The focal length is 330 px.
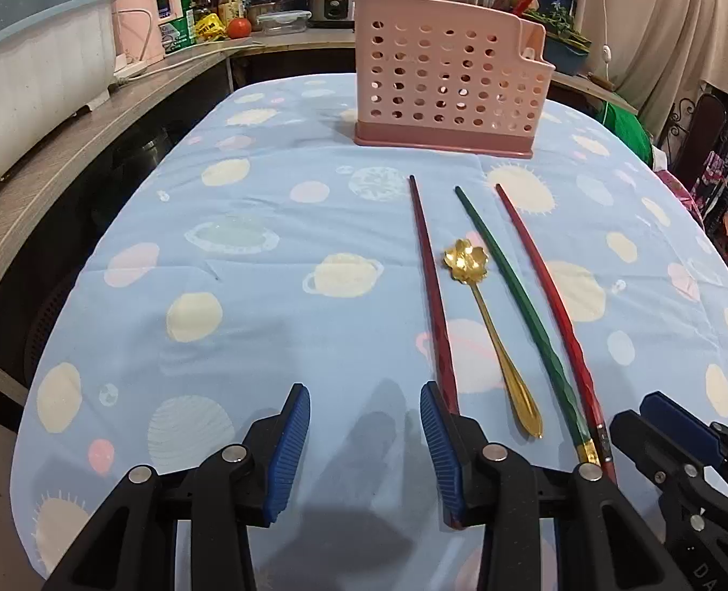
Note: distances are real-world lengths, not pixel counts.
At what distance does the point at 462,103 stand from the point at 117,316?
0.317 m

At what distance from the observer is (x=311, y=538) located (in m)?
0.104

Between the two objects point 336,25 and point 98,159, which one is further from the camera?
point 336,25

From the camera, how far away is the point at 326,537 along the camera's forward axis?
105mm

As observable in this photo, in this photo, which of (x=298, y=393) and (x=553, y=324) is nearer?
(x=298, y=393)

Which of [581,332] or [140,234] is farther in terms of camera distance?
[140,234]

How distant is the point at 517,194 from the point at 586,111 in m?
0.915

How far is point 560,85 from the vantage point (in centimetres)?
66.3

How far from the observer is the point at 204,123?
352 millimetres

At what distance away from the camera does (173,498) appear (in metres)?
0.061

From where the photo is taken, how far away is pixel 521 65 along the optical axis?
0.702ft

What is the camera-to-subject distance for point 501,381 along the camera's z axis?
14.8 cm

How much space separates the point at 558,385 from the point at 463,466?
10.2cm

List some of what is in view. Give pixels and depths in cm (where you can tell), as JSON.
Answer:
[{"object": "dark red chopstick", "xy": [432, 299], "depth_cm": 17.7}, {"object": "green chopstick", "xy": [527, 309], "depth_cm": 17.1}, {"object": "white dish rack", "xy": [14, 80]}, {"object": "bright red chopstick", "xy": [562, 315], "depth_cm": 16.9}, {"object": "gold flower-bowl spoon", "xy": [491, 325], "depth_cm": 16.8}, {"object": "wooden shelf", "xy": [41, 170]}]

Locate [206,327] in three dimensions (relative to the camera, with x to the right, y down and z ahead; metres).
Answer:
(-0.085, 0.017, 0.164)

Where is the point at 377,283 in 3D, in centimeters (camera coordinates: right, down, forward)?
(0.8, -0.7, 18.5)

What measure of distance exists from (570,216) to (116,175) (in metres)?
0.690

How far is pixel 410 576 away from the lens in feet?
0.308
